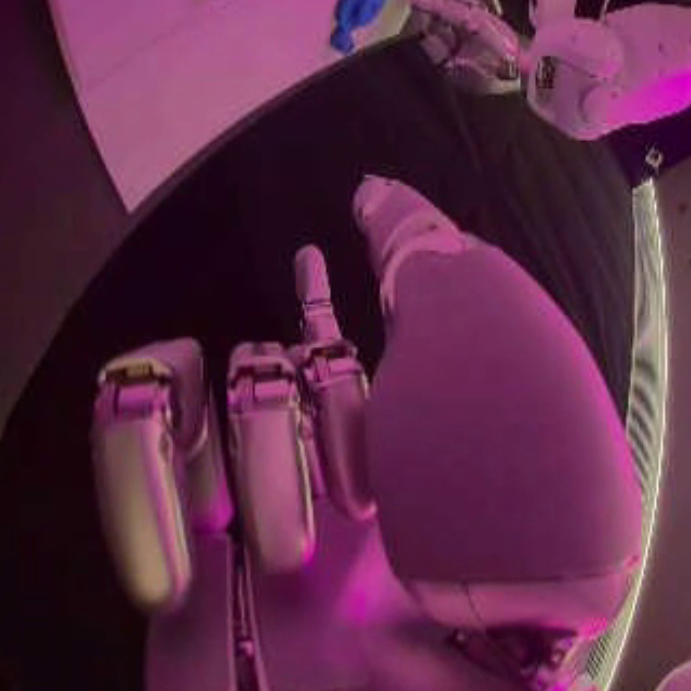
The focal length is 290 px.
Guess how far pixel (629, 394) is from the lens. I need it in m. 1.222 m.
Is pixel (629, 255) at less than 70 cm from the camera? No.
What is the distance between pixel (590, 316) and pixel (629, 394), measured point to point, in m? 0.660 m.
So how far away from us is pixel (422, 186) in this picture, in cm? 76.5 cm.
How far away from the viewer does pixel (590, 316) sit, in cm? 109.0 cm.
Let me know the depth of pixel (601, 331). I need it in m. 1.128 m.
